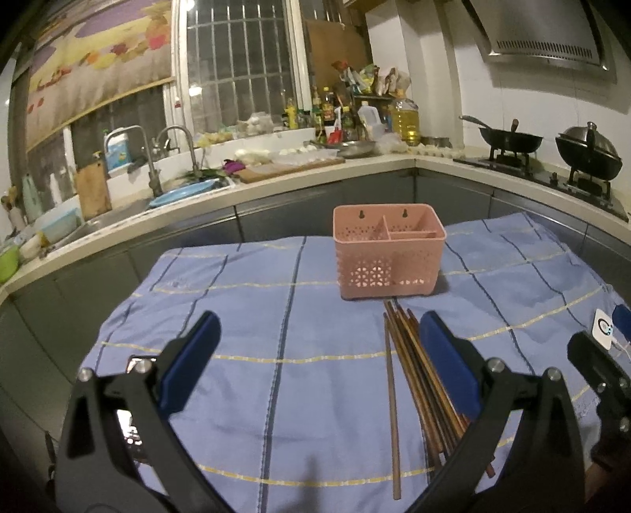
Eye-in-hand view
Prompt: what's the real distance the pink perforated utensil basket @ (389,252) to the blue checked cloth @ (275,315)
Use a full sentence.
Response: The direct distance between the pink perforated utensil basket @ (389,252) and the blue checked cloth @ (275,315) works out to 18.9 cm.

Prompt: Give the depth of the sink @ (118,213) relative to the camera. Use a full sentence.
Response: The depth of the sink @ (118,213) is 77.7 cm.

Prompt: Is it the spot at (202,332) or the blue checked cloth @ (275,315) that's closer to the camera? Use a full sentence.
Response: Comparing the spot at (202,332) and the blue checked cloth @ (275,315), the smaller distance from the camera belongs to the spot at (202,332).

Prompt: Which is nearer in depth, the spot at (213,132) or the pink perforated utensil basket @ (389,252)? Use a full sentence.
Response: Comparing the spot at (213,132) with the pink perforated utensil basket @ (389,252), the nearer to the camera is the pink perforated utensil basket @ (389,252).

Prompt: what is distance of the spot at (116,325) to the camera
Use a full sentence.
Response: The estimated depth of the spot at (116,325) from the camera is 32.2 cm.

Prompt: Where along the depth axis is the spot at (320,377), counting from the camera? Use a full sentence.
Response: The spot at (320,377) has a depth from the camera of 26.0 cm.

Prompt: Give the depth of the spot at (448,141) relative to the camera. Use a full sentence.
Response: Relative to the camera, the spot at (448,141) sits at a depth of 112.1 cm.

